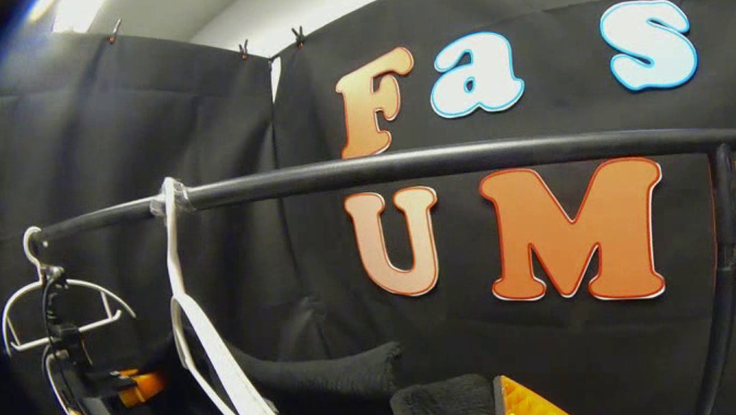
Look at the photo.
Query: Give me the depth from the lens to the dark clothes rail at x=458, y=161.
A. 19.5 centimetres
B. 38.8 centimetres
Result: A
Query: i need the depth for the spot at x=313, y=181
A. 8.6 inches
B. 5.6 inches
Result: A
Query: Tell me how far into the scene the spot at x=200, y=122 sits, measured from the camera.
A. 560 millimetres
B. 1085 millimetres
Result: B
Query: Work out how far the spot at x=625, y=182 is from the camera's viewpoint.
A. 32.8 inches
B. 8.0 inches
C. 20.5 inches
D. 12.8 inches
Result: C
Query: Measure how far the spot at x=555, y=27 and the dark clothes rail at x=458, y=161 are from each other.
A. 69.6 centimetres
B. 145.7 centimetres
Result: A
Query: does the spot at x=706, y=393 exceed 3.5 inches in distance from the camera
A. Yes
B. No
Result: A
